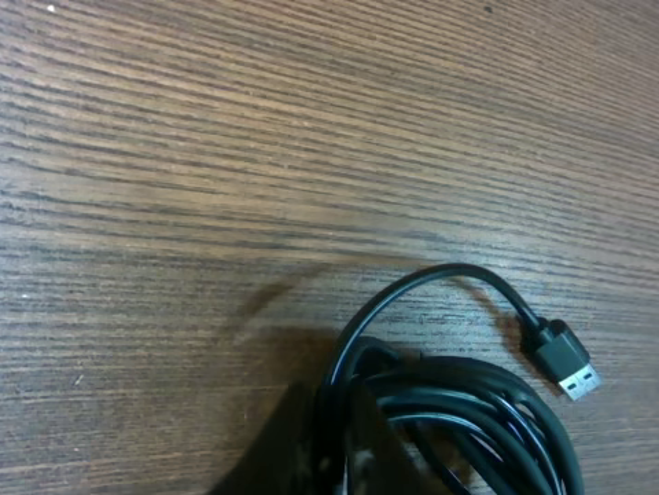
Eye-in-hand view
viewer distance to the spot at (184, 90) (meters): 0.11
depth to the spot at (282, 62) (meters): 0.11
camera depth of the spot at (378, 112) (meters): 0.13
